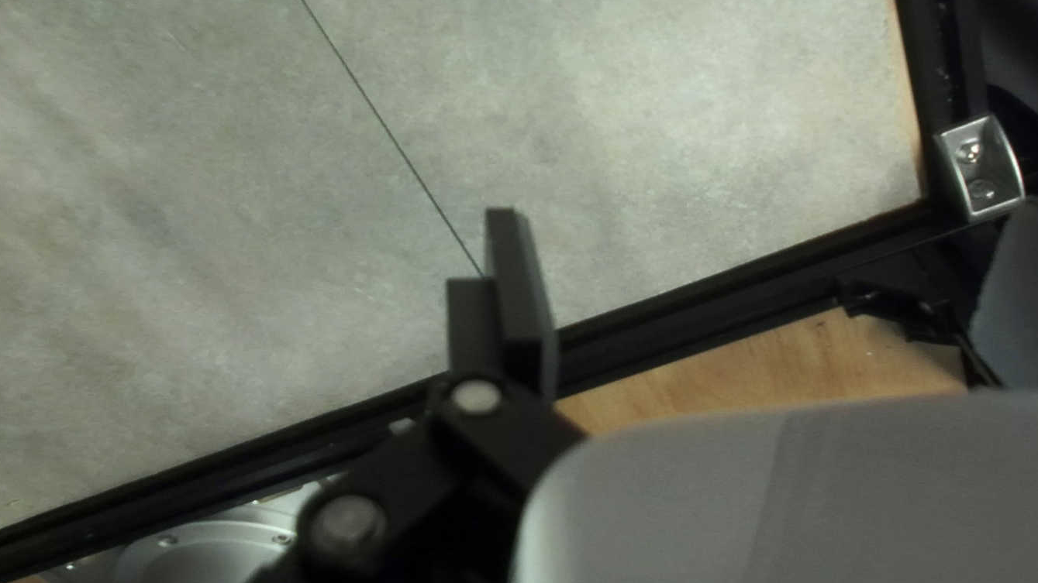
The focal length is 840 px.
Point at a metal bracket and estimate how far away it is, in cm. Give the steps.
Position in the image: (985, 189)
Edges: (963, 124), (997, 215)
Apparent span = sqrt((997 - 963)^2 + (215 - 124)^2) = 97 px
Actual span ≈ 3.4 cm
Distance = focal length * actual span / apparent span = 840 * 3.4 / 97 = 29.4 cm
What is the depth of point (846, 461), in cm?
7.6
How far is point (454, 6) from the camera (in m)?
0.249
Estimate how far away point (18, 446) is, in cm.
35.5
